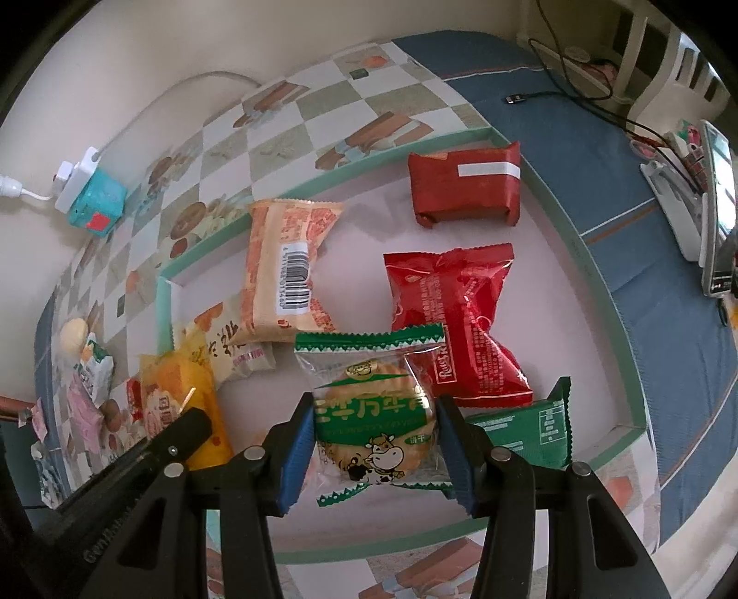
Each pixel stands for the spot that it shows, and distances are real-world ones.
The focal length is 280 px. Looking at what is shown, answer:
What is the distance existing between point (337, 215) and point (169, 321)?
0.506 feet

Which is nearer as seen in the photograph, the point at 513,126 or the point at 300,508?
the point at 300,508

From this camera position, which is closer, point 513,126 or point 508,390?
point 508,390

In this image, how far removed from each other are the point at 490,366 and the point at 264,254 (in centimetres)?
12.8

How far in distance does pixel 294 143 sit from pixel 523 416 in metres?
0.28

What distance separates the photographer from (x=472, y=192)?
142 mm

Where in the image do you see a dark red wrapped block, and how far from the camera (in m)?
(466,184), 0.142 m

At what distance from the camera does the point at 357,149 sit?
201 mm

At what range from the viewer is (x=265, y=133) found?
0.763ft

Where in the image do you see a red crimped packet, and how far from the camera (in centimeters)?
(461,322), 11.9 centimeters

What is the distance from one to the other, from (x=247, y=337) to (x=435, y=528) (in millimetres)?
156

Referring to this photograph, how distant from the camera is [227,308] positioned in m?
0.17

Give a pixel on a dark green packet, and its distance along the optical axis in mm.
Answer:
(526, 433), 116 mm

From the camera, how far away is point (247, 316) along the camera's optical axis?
138mm

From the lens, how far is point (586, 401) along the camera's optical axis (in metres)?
0.13

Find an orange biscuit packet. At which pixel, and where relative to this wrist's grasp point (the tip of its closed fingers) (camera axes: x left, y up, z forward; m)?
(286, 272), offset (0.046, 0.063, 0.010)

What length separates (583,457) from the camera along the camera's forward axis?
4.96 inches

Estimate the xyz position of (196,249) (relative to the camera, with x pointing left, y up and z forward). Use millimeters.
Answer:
(134, 57, 177)

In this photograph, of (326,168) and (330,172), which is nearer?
(330,172)

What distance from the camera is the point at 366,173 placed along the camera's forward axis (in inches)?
6.84

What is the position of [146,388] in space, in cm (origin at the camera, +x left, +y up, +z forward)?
(13.2, -3.7, 12.2)
